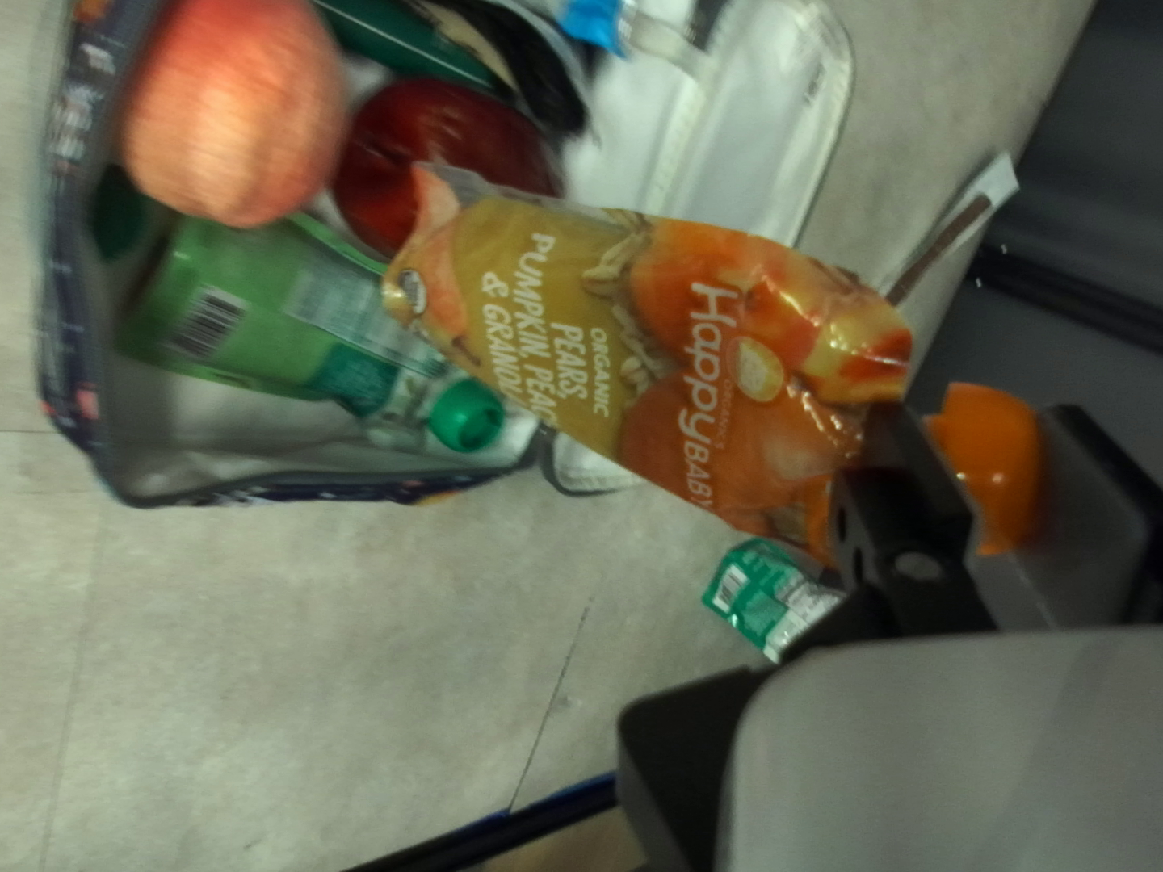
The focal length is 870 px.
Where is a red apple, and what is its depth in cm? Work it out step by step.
Location: (440, 133)
Edges: (332, 191), (527, 118)
Apparent size = sqrt((527 - 332)^2 + (191 - 118)^2) = 208 px
Real size ≈ 7.6 cm
Depth = focal length * real size / apparent size = 870 * 7.6 / 208 = 31.8 cm
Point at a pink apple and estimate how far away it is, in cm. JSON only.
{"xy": [236, 111], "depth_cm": 23.7}
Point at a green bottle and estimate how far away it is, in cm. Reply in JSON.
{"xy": [265, 315], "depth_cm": 31.7}
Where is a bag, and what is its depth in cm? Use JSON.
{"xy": [72, 363], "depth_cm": 23.8}
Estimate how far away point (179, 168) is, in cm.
24.5
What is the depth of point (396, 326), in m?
0.354
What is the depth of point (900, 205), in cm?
61.3
